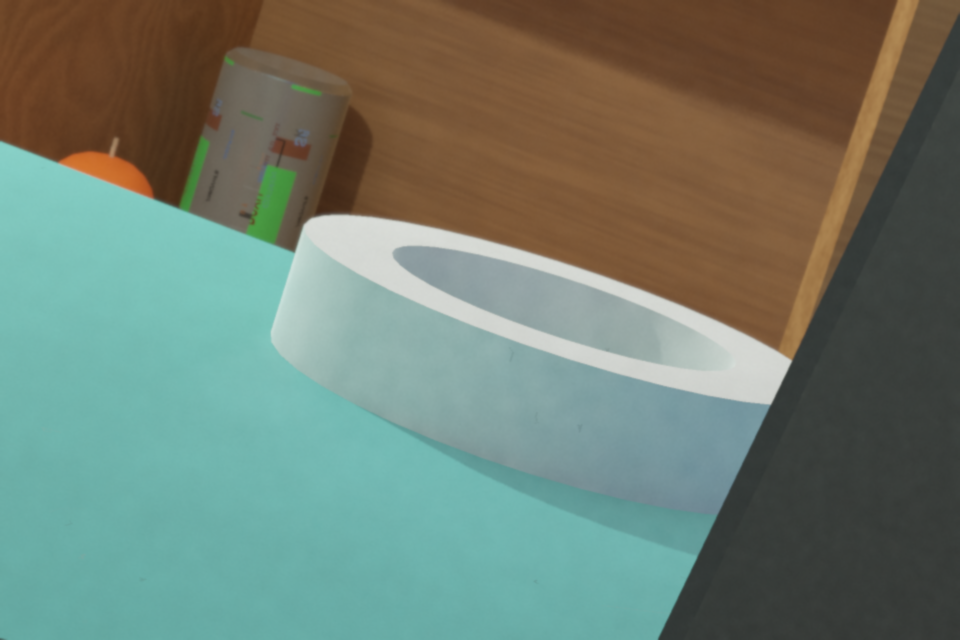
[INFO] range to the surface at (698, 526): 0.65 m.
[INFO] distance from camera to the surface at (860, 194): 1.15 m.
[INFO] the surface at (929, 122) depth: 0.41 m.
[INFO] the surface at (808, 79) distance from viewpoint: 1.81 m.
